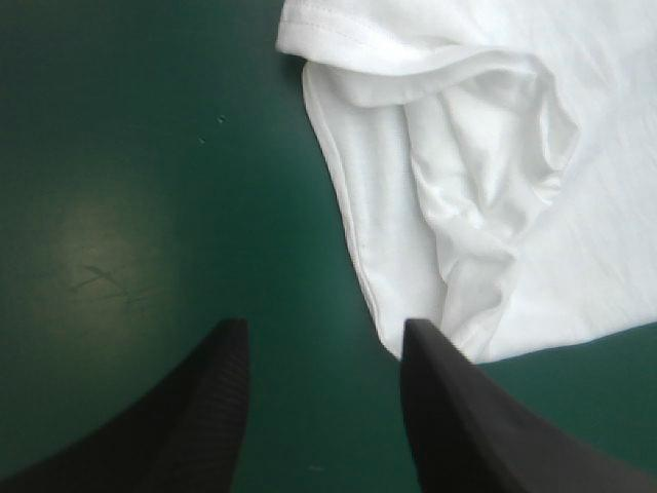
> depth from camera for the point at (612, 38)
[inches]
The camera is 9.6 inches from the point at (612, 38).
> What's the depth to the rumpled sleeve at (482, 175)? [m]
0.244 metres, roughly.
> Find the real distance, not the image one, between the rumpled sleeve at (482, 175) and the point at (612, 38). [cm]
Close to 8.9 centimetres.
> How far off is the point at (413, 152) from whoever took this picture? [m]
Its depth is about 0.248 metres.
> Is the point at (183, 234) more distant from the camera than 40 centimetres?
No.
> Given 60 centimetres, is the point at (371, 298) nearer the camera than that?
Yes.
